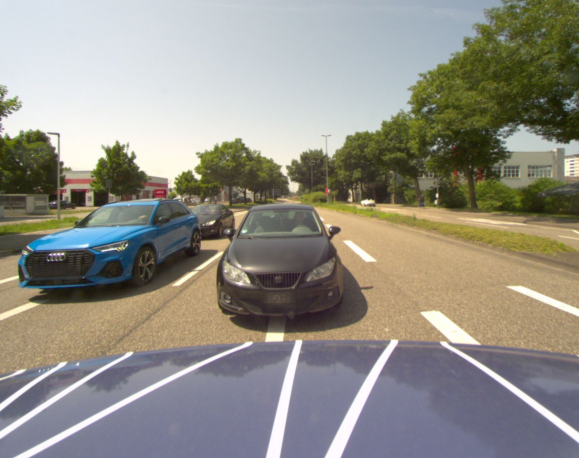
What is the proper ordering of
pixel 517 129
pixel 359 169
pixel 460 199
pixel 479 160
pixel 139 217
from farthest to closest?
pixel 359 169 → pixel 460 199 → pixel 479 160 → pixel 517 129 → pixel 139 217

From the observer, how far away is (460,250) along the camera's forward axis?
7985 millimetres

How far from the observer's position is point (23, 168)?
2956 centimetres

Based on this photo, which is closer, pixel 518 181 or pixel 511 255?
pixel 511 255

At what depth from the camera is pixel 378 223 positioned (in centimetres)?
1618

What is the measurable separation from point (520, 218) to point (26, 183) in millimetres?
43744

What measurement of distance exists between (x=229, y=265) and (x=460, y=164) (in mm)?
31150

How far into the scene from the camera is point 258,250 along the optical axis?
13.6 ft

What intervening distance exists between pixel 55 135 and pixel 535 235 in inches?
1036

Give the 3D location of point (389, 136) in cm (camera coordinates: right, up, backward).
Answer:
(1411, 1302, -3809)

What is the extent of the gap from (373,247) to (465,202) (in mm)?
38081

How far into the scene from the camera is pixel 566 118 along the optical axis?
16073mm

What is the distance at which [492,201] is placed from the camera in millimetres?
34741

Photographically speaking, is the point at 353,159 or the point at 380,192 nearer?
the point at 353,159

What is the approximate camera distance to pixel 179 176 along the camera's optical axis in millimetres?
57100

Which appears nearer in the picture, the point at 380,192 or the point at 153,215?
the point at 153,215

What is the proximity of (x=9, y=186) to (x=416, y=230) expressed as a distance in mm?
37019

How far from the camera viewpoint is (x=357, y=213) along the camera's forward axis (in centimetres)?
2147

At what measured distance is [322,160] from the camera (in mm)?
77313

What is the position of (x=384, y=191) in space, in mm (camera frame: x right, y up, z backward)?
(22388, 8882, -65369)

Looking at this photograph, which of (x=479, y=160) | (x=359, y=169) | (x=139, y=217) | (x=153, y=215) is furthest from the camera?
(x=359, y=169)

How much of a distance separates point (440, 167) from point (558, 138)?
523 inches

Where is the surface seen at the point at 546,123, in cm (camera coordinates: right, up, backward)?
(1657, 679, -1696)
